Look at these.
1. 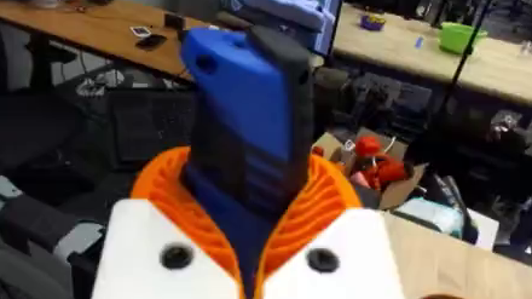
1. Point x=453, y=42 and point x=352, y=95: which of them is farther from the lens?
Point x=352, y=95, it's more distant.
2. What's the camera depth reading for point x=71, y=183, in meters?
The depth is 2.0 m.
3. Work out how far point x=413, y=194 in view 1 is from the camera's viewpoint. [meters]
Point x=413, y=194 in view 1 sits about 1.2 m away.
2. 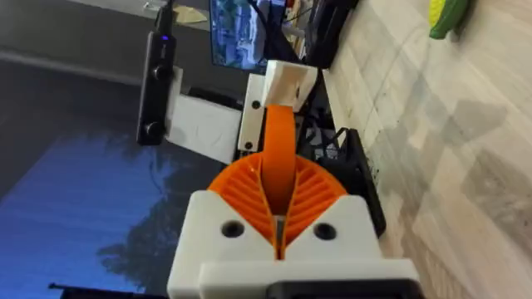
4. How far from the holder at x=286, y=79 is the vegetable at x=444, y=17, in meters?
About 0.2 m, straight-line.
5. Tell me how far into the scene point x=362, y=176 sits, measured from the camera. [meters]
Somewhere near 0.4 m.
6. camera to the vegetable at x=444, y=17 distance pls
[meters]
About 0.3 m.
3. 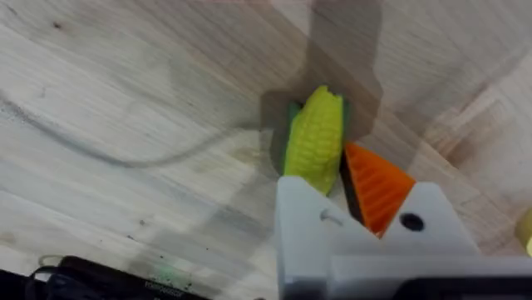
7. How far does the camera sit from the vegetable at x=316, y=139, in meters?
The camera is 0.2 m from the vegetable at x=316, y=139.
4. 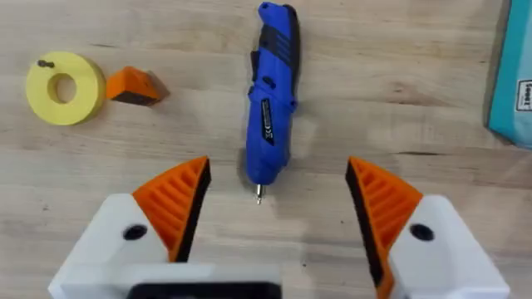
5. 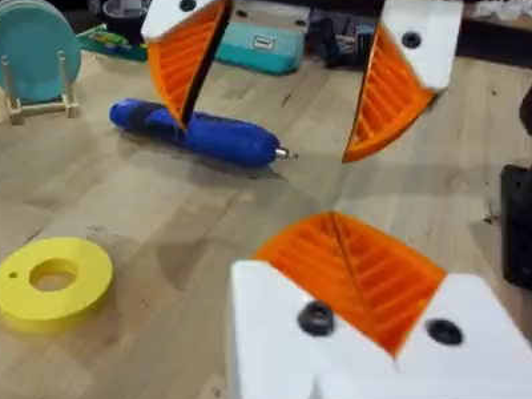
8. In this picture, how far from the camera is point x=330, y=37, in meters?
Close to 0.8 m.
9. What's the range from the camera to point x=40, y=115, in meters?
0.6 m, roughly.
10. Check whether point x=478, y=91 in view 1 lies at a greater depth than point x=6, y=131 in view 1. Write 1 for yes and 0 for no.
1
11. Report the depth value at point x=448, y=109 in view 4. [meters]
Depth: 0.4 m.
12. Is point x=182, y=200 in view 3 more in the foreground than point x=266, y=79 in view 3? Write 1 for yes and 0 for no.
0
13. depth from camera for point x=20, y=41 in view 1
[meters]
2.2 m from the camera.
